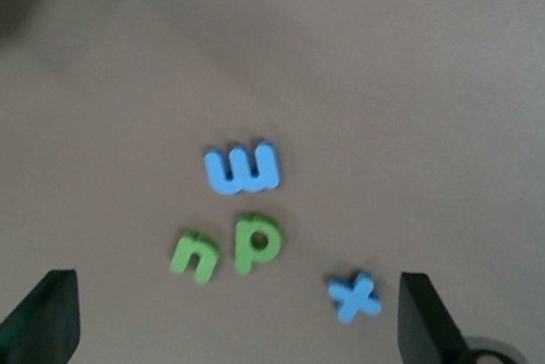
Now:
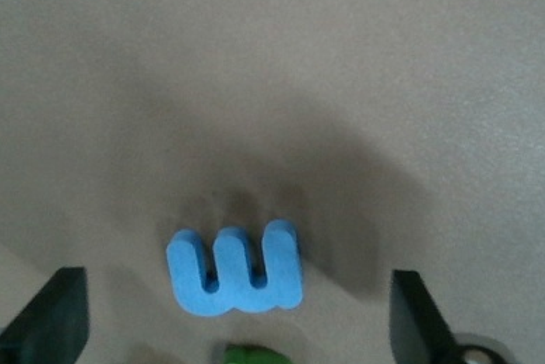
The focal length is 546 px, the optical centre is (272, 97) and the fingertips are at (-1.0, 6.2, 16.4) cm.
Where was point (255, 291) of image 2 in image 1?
[253, 180]
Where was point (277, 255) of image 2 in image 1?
[264, 159]
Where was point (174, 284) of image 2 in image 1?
[209, 178]
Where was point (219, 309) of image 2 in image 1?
[234, 191]
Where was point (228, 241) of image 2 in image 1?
[237, 153]
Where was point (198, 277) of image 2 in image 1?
[222, 173]
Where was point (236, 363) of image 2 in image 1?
[245, 221]
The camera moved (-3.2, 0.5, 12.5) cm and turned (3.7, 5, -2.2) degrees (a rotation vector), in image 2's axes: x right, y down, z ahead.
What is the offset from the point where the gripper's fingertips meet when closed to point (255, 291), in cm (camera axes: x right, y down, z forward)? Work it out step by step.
Match in image 1: (253, 180)
Lens distortion: small
Without the rotation = (253, 180) rotated by (-3.7, -5, 2.2) degrees = (201, 215)
Parallax in y = 215 − 291 = -76 px
Pixels from centre = 215 − 97 = 118 px
Depth = (focal length × move down − pixels from centre × move ahead) ÷ parallax = (546 × 0.5 − 118 × 12.5) ÷ (-76) = (273 − 1475) ÷ (-76) = -1202 ÷ (-76) = 15.8 cm
Right of the camera = (x − centre x) × depth ÷ focal length = (255 − 272) × 15.8 ÷ 546 = -0.5 cm
Down from the camera = (y − centre y) × depth ÷ focal length = (291 − 97) × 15.8 ÷ 546 = 5.6 cm
Offset = (right, down, depth) − fingertips = (-0.5, 5.6, 15.8) − (-1.0, 6.2, 16.4) = (0.5, -0.6, -0.6) cm
Between the fingers? yes
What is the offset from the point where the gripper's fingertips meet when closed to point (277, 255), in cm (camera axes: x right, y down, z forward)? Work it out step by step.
Match in image 1: (264, 159)
Lens distortion: small
Without the rotation = (264, 159) rotated by (-3.7, -5, 2.2) degrees = (213, 194)
Parallax in x = 213 − 277 = -64 px
Pixels from centre = 213 − 272 = -59 px
Depth = (focal length × move right − pixels from centre × move ahead) ÷ parallax = (546 × (-3.2) − (-59) × 12.5) ÷ (-64) = (-1747.2 − (-737.5)) ÷ (-64) = -1009.7 ÷ (-64) = 15.8 cm
Right of the camera = (x − centre x) × depth ÷ focal length = (277 − 272) × 15.8 ÷ 546 = 0.1 cm
Down from the camera = (y − centre y) × depth ÷ focal length = (255 − 97) × 15.8 ÷ 546 = 4.6 cm
Offset = (right, down, depth) − fingertips = (0.1, 4.6, 15.8) − (-1.0, 6.2, 16.4) = (1.1, -1.6, -0.6) cm
Between the fingers? maybe
